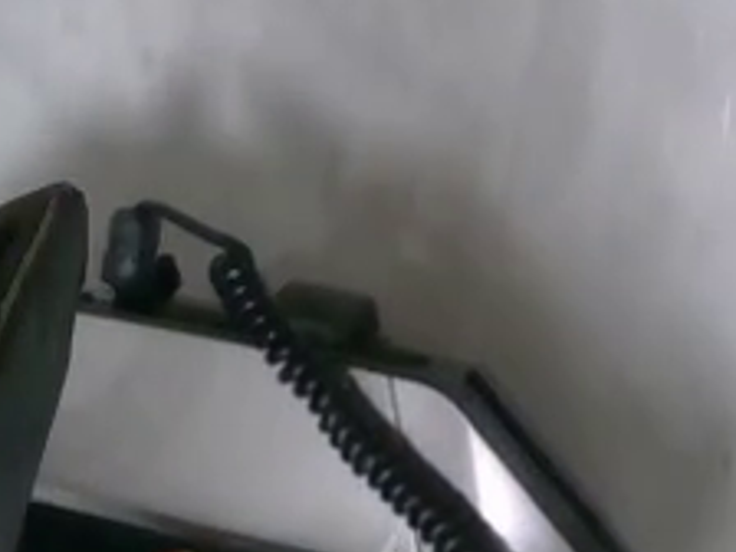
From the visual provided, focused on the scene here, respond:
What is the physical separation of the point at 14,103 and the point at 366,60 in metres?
0.263

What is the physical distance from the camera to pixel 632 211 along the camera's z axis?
25.73 inches

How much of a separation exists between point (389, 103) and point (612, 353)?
0.213 metres

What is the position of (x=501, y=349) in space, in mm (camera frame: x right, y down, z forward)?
(87, 48, 694)

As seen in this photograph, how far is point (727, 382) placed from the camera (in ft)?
2.144

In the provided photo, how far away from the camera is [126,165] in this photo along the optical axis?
0.751 meters

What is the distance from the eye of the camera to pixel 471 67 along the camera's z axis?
670mm

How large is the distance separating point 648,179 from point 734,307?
94mm

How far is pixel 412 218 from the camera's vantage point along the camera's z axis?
695 mm

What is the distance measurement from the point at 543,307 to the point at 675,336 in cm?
8.3

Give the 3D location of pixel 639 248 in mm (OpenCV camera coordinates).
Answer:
(167, -17, 655)

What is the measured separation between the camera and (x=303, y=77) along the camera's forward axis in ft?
2.310

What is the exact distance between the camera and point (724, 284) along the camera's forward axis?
2.113 feet

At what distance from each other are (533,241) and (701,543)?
0.721ft

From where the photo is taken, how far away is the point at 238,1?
711mm

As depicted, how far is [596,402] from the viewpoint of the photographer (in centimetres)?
68.1

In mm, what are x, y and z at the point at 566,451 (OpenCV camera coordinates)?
(129, 114, 693)

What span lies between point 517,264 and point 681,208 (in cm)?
10.7
